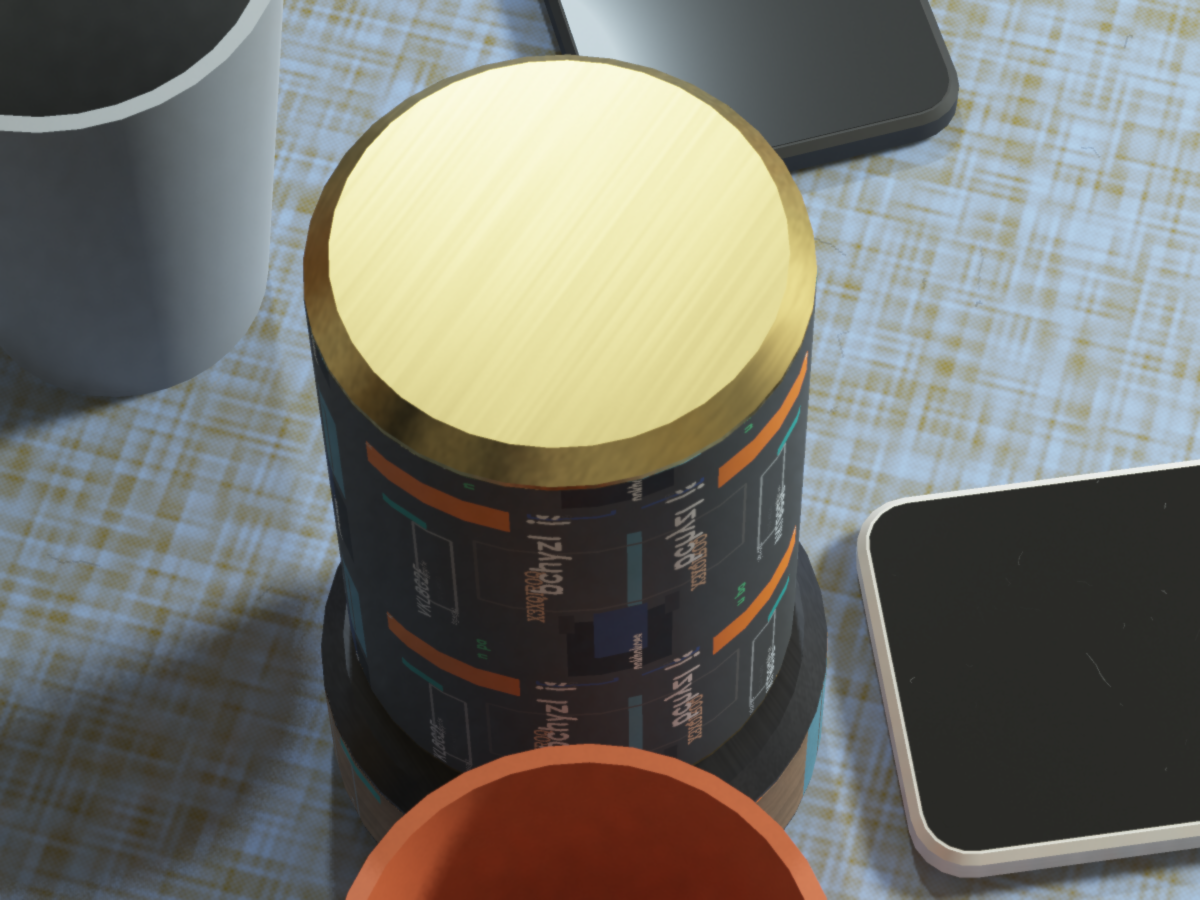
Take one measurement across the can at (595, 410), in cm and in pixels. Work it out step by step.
Actual span ~ 7.1 cm
Edges: (321, 420), (807, 404)
Span in pixels = sqrt((807 - 321)**2 + (420 - 404)**2) = 486 px
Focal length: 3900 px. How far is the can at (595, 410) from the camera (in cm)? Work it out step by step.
Distance from the camera = focal length * actual span / span in pixels = 3900 * 7.1 / 486 = 57.0 cm
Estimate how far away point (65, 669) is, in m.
0.688
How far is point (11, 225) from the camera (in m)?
0.655
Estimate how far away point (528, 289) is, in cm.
55.4
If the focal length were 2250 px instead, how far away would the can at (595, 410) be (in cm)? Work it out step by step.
Distance from the camera = focal length * actual span / span in pixels = 2250 * 7.1 / 486 = 32.9 cm
